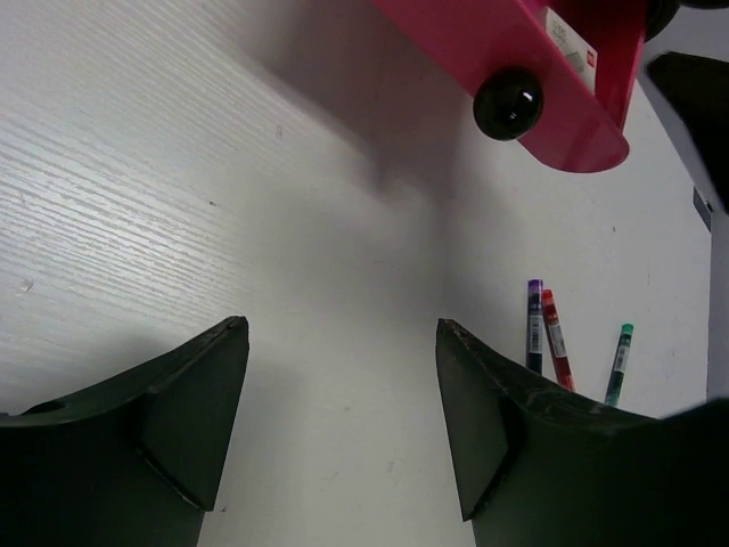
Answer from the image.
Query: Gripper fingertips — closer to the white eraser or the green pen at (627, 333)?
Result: white eraser
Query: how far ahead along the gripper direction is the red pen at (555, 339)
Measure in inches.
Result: 4.5
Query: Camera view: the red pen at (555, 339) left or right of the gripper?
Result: right
